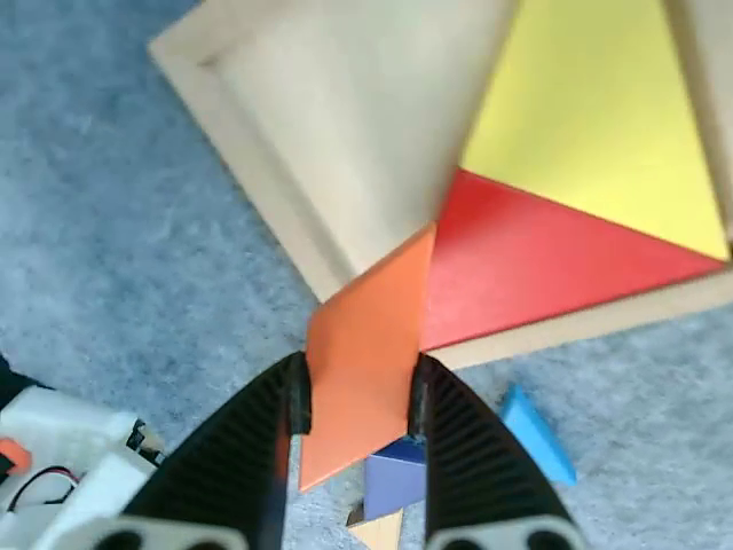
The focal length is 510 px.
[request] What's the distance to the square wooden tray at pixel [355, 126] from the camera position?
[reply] Maybe 13.4 centimetres.
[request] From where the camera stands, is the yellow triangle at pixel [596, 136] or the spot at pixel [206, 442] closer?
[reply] The spot at pixel [206, 442] is closer to the camera.
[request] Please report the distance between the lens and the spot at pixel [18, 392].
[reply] It's 22.7 centimetres away.
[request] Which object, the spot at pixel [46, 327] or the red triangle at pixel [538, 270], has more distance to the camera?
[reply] The farther one is the spot at pixel [46, 327].
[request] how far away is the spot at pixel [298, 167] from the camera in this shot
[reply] It's about 14.4 centimetres away.
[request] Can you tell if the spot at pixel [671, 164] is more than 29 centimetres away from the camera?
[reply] no
